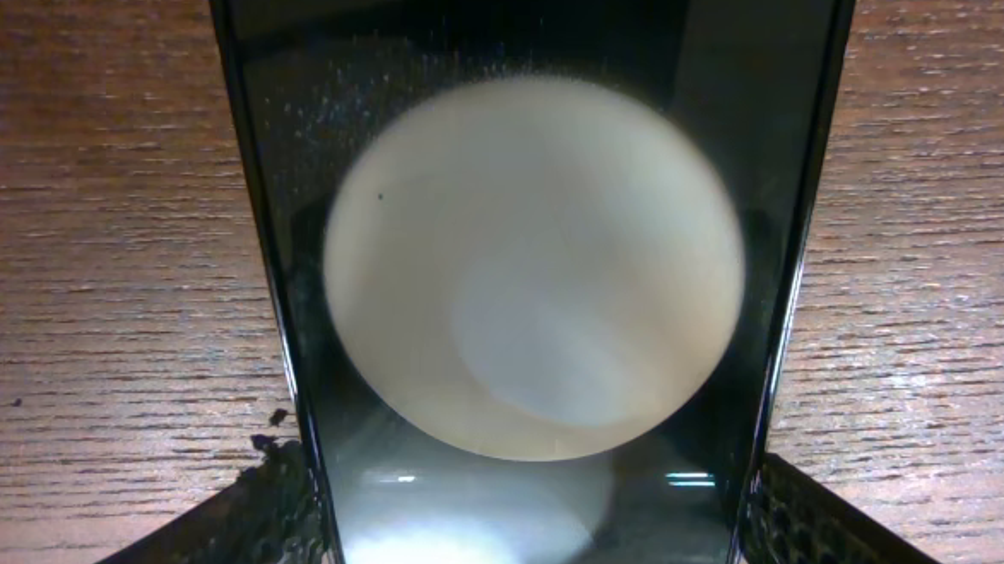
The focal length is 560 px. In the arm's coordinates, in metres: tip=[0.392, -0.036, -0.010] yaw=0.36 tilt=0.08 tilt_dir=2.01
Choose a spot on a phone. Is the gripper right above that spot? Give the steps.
Phone: at (712, 45)
Spot straight below the gripper: (539, 479)
Offset right in the picture ~ 0.019 m
Offset up in the picture ~ 0.069 m
Picture right, in the arm's axes = (cos(yaw), sin(yaw)) = (cos(0.36), sin(0.36)) = (0.936, 0.352)
Picture up, in the arm's axes = (-sin(yaw), cos(yaw)) = (-0.352, 0.936)
Move = offset right * picture right + offset up * picture up = 0.019 * (0.936, 0.352) + 0.069 * (-0.352, 0.936) = (-0.007, 0.071) m
Goal = tip + move = (0.392, -0.036) + (-0.007, 0.071) = (0.385, 0.035) m
Length of the move = sqrt((-0.007)**2 + 0.071**2) = 0.071 m
Lined up (within 0.02 m)? 0.071 >= 0.02, so no
